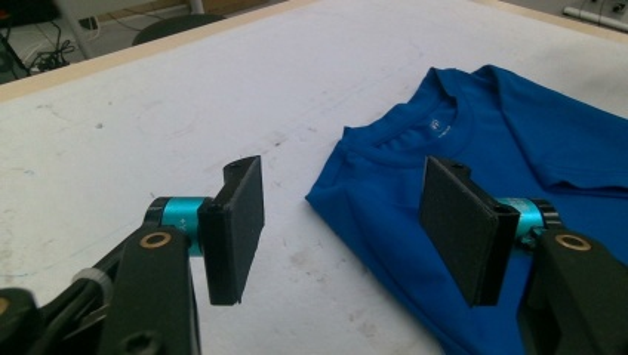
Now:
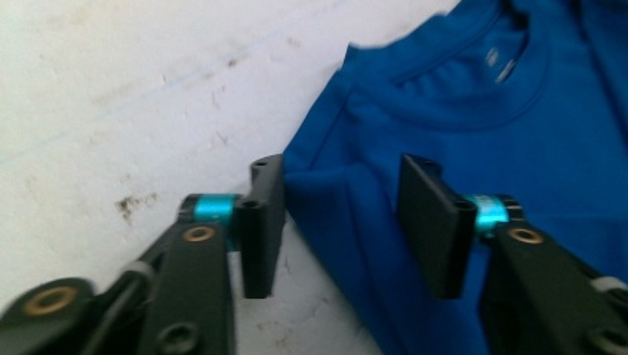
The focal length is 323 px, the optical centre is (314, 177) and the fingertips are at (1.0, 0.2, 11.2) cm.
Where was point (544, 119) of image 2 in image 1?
[472, 156]
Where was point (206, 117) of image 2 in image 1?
[266, 173]
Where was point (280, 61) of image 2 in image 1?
[305, 140]
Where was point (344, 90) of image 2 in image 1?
[344, 150]
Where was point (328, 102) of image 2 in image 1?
[335, 157]
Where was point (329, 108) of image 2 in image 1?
[336, 161]
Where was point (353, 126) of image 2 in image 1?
[351, 169]
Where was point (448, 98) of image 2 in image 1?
[408, 149]
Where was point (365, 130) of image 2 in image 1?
[358, 171]
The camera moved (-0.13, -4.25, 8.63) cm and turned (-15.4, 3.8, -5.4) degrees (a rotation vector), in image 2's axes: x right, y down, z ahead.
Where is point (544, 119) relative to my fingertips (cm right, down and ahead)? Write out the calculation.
In image 1: (472, 156)
Lens distortion: small
With the camera's turn undone = (472, 156) rotated by (15.4, -3.8, 5.4) degrees = (458, 82)
Disparity in x = 458 - 544 = -86 px
Pixels from centre = 458 - 314 = 144 px
Depth = (focal length × move right - pixels from centre × move ahead) / disparity = (323 × (-0.13) - 144 × 8.63) / (-86) = (-41.99 - 1242.72) / (-86) = -1284.71 / (-86) = 14.9 cm
Right of the camera = (x - centre x) × depth / focal length = (544 - 314) × 14.9 / 323 = 10.6 cm
Down from the camera = (y - centre y) × depth / focal length = (119 - 177) × 14.9 / 323 = -2.7 cm
Offset = (right, down, depth) - fingertips = (10.6, -2.7, 14.9) - (1.0, 0.2, 11.2) = (9.6, -2.9, 3.7) cm
Would the fingertips close on that exact spot? no
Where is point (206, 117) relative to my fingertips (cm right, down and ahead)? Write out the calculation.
In image 1: (266, 173)
Lens distortion: small
With the camera's turn undone = (266, 173) rotated by (15.4, -3.8, 5.4) degrees = (246, 77)
Disparity in x = 246 - 206 = 40 px
Pixels from centre = 246 - 314 = -68 px
Depth = (focal length × move right - pixels from centre × move ahead) / disparity = (323 × (-0.13) - (-68) × 8.63) / 40 = (-41.99 - (-586.84)) / 40 = 544.85 / 40 = 13.6 cm
Right of the camera = (x - centre x) × depth / focal length = (206 - 314) × 13.6 / 323 = -4.5 cm
Down from the camera = (y - centre y) × depth / focal length = (117 - 177) × 13.6 / 323 = -2.5 cm
Offset = (right, down, depth) - fingertips = (-4.5, -2.5, 13.6) - (1.0, 0.2, 11.2) = (-5.5, -2.7, 2.4) cm
Would the fingertips close on that exact spot? no
